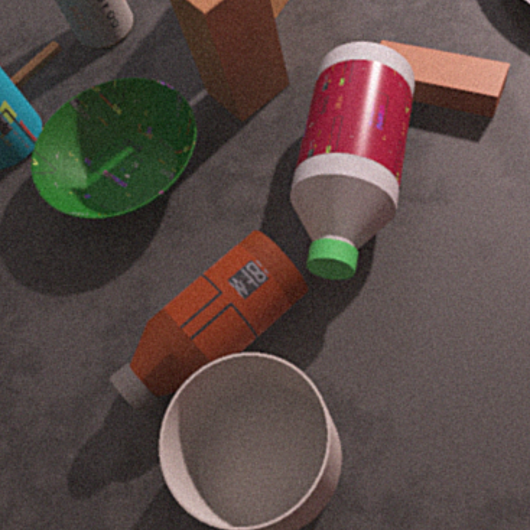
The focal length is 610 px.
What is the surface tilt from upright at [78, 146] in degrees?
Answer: 40
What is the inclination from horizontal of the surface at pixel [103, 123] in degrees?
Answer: 51
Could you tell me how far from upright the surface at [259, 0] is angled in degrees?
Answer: 0
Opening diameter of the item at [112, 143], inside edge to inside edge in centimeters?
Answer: 12
